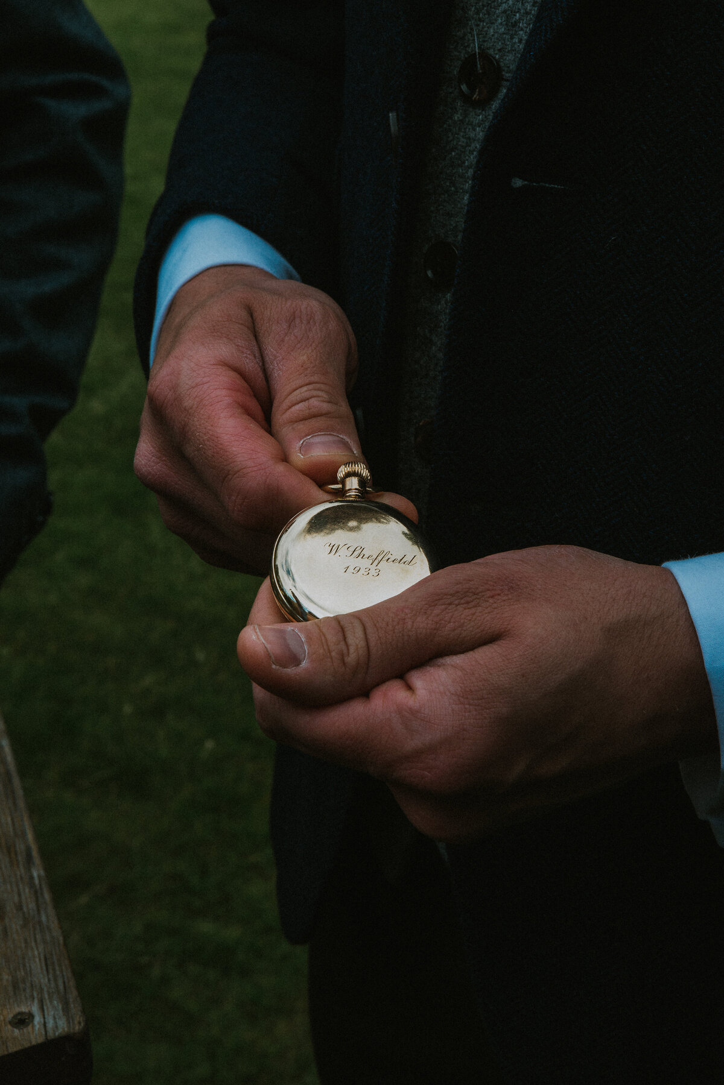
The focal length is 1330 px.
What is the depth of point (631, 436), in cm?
42.4
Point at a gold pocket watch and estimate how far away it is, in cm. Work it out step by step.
Position in the image: (346, 553)
Endpoints: (274, 589), (410, 520)
Apparent size = sqrt((410 - 274)**2 + (589 - 520)**2) = 153 px
Real size ~ 4.7 cm
Depth = focal length * real size / apparent size = 1330 * 4.7 / 153 = 40.9 cm
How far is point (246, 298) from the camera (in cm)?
46.5
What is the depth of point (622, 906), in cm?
45.0
